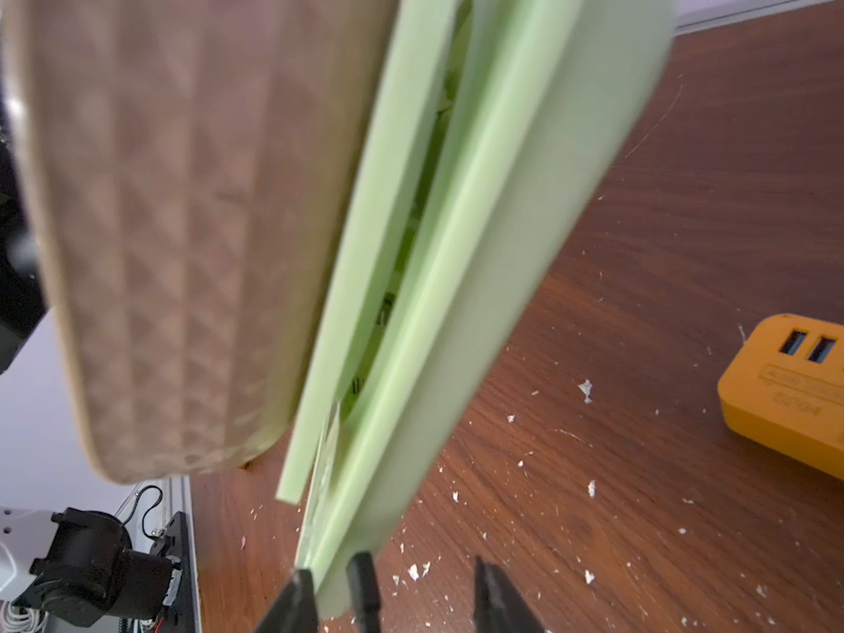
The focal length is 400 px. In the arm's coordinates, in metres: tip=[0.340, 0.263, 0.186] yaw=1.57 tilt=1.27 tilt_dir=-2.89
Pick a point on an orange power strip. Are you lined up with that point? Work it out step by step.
Orange power strip: at (829, 392)
Where the gripper would land if it went straight down: (384, 593)
Gap right in the picture ≈ 0.124 m
Gap up in the picture ≈ 0.075 m
Picture right, in the arm's axes = (cos(yaw), sin(yaw)) = (cos(1.57), sin(1.57)) = (0.001, 1.000)
Picture up, in the arm's axes = (-sin(yaw), cos(yaw)) = (-1.000, 0.001)
Move = gap right × picture right + gap up × picture up = 0.124 × (0.001, 1.000) + 0.075 × (-1.000, 0.001) = (-0.075, 0.124) m
Target = tip + move = (0.340, 0.263) + (-0.075, 0.124) = (0.265, 0.387) m
Length of the move = √((-0.075)² + 0.124²) = 0.145 m
Lined up (within 0.02 m)? 0.145 ≥ 0.02, so no
